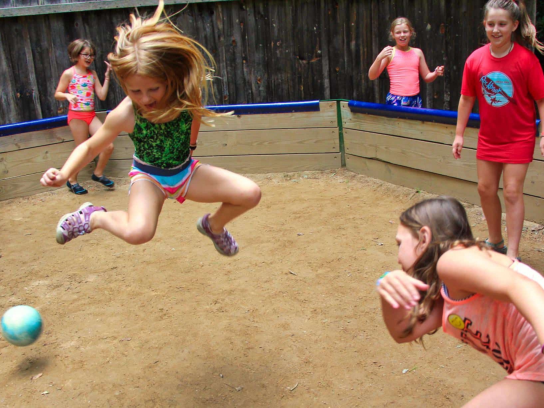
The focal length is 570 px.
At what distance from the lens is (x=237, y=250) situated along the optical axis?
139 inches

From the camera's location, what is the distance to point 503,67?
149 inches

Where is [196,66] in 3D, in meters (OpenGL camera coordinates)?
(-0.41, 0.73, -3.07)

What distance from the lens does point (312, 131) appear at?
6793 mm

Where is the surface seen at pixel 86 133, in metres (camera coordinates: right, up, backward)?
(-2.20, 0.83, -6.80)

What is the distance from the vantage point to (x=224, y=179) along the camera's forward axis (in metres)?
3.16

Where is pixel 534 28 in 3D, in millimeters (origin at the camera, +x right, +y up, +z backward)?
(1729, 1158, -3782)

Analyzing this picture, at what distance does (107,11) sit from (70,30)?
1.75 feet

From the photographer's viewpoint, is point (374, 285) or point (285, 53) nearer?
point (374, 285)

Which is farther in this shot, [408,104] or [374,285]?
[408,104]

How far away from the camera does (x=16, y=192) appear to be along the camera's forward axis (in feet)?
22.0

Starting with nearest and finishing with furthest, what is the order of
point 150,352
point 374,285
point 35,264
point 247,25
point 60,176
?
point 60,176 → point 150,352 → point 374,285 → point 35,264 → point 247,25

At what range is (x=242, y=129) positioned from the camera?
694cm

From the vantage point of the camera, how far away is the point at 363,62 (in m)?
6.95

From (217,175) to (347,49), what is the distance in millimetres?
4320

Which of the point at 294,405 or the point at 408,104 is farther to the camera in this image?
the point at 408,104

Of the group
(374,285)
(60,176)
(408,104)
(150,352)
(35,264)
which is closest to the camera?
(60,176)

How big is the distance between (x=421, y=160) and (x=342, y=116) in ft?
4.14

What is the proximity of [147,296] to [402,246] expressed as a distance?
262 centimetres

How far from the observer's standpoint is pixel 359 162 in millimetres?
6559

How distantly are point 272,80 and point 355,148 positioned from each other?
1.50 m

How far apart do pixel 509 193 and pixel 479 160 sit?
1.08ft

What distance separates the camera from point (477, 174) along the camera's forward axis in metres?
4.65
